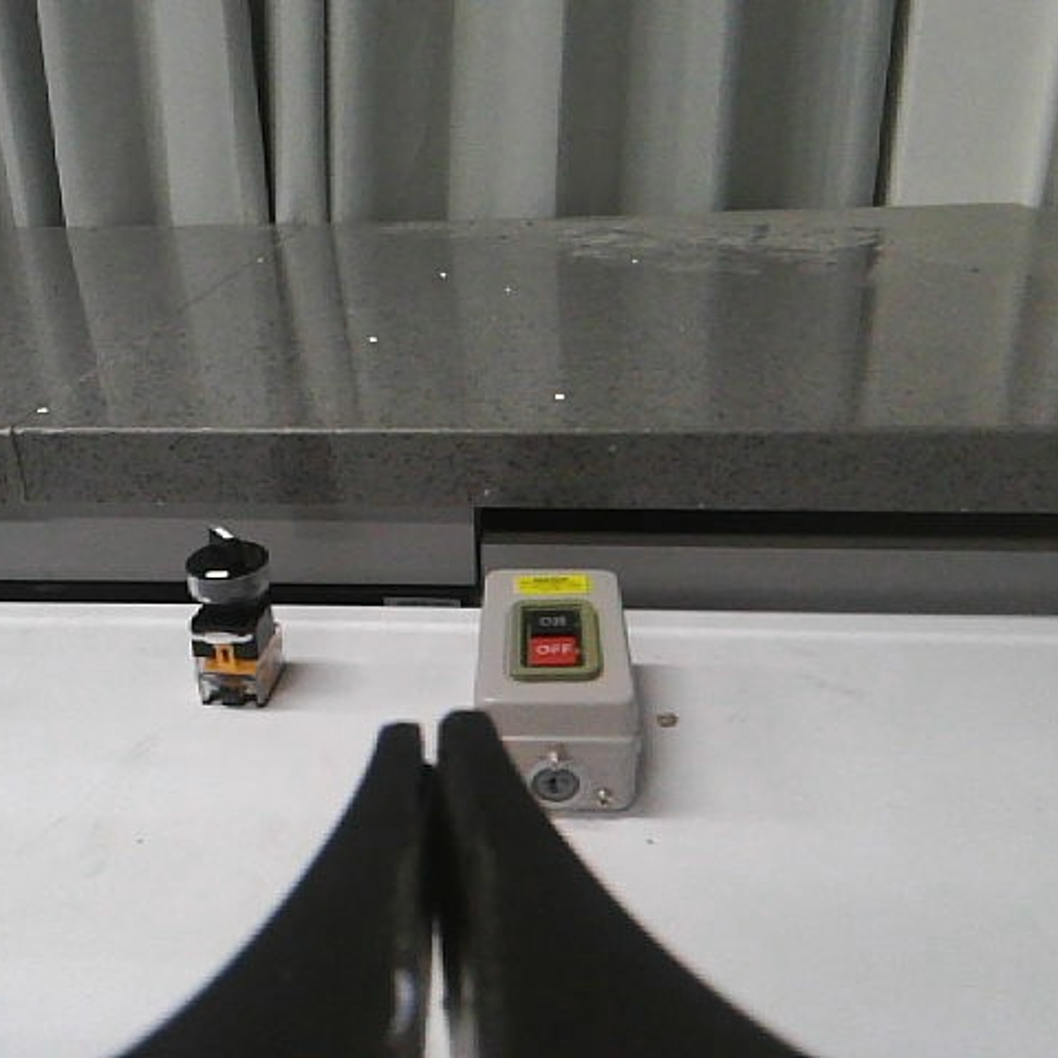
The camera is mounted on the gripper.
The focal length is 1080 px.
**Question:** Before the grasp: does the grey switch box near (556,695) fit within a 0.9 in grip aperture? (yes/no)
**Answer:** No.

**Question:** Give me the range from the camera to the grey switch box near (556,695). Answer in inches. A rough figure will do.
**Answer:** About 15 in from the camera.

